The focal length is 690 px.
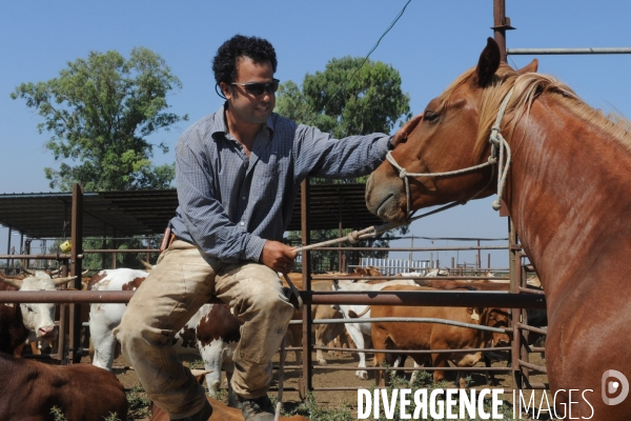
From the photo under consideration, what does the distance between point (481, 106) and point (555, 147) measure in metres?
0.35

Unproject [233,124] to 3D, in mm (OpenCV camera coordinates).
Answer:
(-378, -398, 3215)

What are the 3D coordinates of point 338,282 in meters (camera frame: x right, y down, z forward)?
(0.41, 1.32, 12.66)

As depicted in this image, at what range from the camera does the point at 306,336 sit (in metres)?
7.66

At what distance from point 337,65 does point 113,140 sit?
41.4 ft

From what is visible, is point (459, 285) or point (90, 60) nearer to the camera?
point (459, 285)

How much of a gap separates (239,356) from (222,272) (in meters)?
0.38

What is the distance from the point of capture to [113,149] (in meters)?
36.9

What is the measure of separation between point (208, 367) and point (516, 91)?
6778mm

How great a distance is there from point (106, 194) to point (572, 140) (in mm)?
16407

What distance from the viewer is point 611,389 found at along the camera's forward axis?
81.4 inches

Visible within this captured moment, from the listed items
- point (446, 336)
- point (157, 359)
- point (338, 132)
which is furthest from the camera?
point (338, 132)

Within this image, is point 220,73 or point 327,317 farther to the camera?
point 327,317

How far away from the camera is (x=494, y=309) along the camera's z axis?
981 cm

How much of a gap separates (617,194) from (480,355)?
8.11 m

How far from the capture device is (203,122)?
10.7ft

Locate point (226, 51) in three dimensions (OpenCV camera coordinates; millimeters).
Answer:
(-407, -729, 3170)

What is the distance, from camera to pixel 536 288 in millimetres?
7582

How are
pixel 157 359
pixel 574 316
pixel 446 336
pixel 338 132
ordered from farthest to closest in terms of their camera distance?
pixel 338 132 > pixel 446 336 > pixel 157 359 > pixel 574 316

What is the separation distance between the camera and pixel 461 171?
9.04 ft

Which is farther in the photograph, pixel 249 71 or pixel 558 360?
pixel 249 71

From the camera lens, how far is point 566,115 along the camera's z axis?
2.60 metres

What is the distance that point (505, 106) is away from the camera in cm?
265
